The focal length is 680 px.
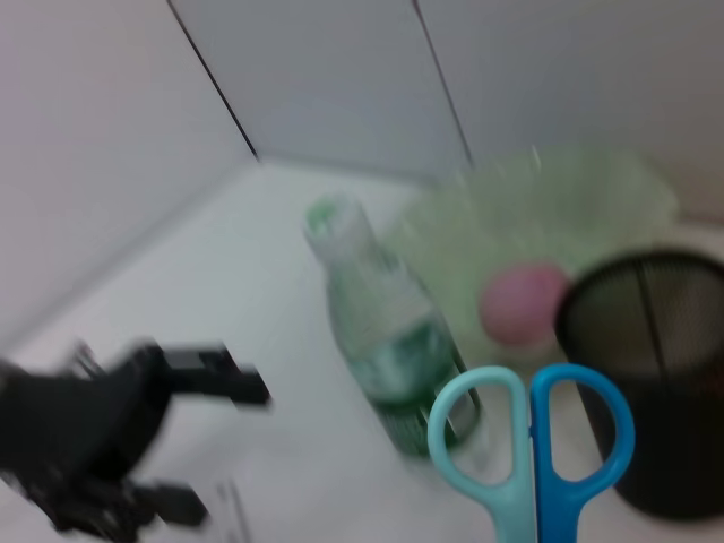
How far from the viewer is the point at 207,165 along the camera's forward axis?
0.906 metres

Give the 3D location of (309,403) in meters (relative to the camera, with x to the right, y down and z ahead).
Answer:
(-0.046, 0.099, 0.521)

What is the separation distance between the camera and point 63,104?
0.782m

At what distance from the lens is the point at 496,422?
0.432m

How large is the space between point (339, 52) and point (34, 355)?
1.568 feet

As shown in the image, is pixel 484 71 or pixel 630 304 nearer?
pixel 630 304

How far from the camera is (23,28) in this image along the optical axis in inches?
29.05

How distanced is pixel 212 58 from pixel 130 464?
61.2cm

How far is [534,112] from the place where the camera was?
54.3 cm

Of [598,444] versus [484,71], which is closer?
[598,444]

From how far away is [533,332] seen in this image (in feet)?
1.372

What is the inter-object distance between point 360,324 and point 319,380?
0.194m

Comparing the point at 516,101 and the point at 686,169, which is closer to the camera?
the point at 686,169

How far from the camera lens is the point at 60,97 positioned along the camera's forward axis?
2.554ft

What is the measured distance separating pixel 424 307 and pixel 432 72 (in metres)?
0.297

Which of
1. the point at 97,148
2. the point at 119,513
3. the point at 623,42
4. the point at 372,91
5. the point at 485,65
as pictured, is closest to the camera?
the point at 119,513

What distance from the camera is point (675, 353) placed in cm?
36.2

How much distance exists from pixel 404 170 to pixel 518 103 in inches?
7.43

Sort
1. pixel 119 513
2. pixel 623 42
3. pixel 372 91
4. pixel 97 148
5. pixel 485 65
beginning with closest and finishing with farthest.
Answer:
pixel 119 513 → pixel 623 42 → pixel 485 65 → pixel 372 91 → pixel 97 148

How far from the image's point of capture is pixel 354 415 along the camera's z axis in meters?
0.490

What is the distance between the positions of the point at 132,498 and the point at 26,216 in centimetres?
56.9

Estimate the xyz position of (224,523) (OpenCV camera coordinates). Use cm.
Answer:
(-9.6, 16.5, 45.6)

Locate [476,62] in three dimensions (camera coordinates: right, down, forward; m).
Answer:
(0.085, -0.168, 0.550)
